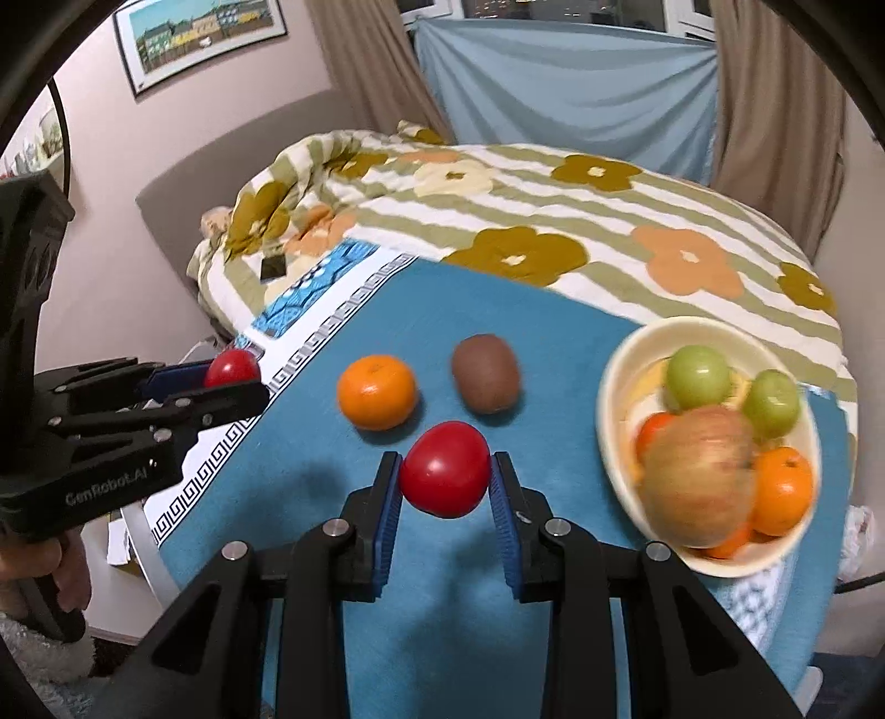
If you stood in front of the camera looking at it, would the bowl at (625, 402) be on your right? no
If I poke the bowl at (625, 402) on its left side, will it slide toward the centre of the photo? no
